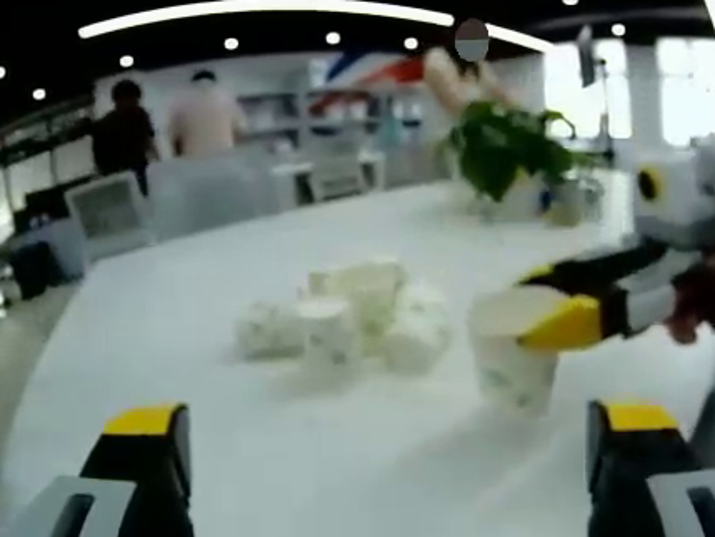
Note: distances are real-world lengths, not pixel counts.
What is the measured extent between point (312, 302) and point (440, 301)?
134 millimetres

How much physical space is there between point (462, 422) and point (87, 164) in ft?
17.273

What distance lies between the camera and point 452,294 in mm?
499

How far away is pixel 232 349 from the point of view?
0.421m

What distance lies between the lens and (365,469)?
24.2 cm

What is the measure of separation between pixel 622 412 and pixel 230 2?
4008 millimetres

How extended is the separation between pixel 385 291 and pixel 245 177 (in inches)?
35.56

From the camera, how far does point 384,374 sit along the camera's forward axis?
351mm

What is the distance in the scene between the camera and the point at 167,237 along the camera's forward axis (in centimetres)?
103.3

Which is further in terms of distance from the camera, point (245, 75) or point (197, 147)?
point (245, 75)

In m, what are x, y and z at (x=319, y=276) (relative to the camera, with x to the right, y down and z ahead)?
(-0.044, 0.009, 0.406)

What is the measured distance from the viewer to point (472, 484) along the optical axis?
213 millimetres

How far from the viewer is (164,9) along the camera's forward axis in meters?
2.332

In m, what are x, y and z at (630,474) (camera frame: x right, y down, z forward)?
(0.064, 0.051, 0.055)

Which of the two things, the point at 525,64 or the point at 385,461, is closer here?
the point at 385,461

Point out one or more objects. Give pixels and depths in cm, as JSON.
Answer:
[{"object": "potted plant", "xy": [510, 145], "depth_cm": 70.1}, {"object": "white table", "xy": [310, 512], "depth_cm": 20.7}, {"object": "held cup", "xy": [510, 354], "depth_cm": 19.5}]

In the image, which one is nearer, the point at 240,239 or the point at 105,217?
the point at 240,239

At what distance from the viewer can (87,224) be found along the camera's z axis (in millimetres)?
1448
